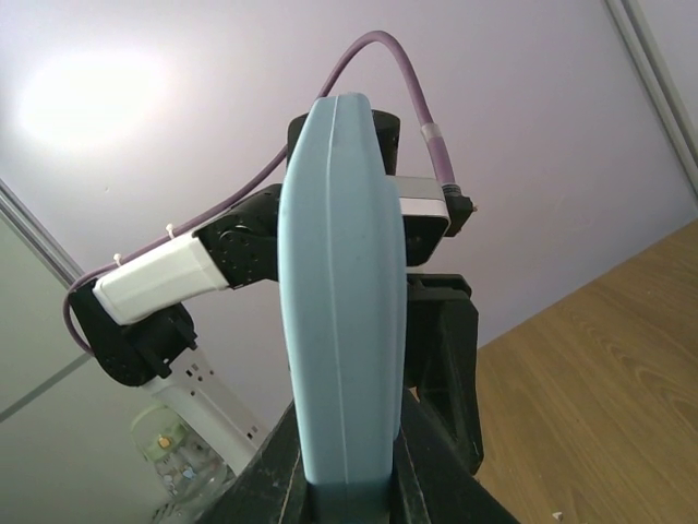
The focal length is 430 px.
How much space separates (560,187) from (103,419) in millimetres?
1032

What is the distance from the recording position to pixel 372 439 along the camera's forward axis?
0.065 m

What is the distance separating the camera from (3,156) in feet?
2.398

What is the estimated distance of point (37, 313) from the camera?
0.845m

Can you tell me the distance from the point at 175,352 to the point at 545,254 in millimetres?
630

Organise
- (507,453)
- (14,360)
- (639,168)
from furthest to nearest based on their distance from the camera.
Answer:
(14,360), (639,168), (507,453)

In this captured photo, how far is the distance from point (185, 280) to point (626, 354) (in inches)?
21.37

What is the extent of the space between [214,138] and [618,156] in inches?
27.07

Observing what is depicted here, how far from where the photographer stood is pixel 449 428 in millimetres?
208

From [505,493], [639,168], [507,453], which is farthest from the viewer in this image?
[639,168]

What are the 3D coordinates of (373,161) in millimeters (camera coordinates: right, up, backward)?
(3, 15, -64)

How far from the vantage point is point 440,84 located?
0.692 metres

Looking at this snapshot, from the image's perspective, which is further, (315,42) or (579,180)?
(579,180)

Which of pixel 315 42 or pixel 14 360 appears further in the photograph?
pixel 14 360

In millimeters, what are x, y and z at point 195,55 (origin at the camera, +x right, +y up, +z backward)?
(-251, 337, -685)

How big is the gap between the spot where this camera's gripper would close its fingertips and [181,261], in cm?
31.1

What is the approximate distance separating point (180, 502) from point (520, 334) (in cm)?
75.2

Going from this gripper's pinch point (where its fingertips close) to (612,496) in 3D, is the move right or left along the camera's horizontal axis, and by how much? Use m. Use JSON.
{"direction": "right", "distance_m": 0.257}

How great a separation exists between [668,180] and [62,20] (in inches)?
40.77

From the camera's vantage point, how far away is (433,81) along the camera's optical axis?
2.269 ft

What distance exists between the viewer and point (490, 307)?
0.793 metres

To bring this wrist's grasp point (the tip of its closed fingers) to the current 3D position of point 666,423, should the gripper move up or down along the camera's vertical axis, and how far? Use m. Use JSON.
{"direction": "down", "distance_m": 0.134}

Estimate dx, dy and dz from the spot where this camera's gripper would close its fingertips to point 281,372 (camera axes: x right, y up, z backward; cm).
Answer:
(-13.7, -18.4, -75.3)

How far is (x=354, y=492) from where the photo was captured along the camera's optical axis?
0.221 feet

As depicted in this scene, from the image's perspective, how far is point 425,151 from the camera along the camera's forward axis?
0.721 meters

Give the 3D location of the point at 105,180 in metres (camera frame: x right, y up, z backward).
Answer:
(-0.430, 0.145, -0.742)

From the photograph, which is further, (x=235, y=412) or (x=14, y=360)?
(x=14, y=360)
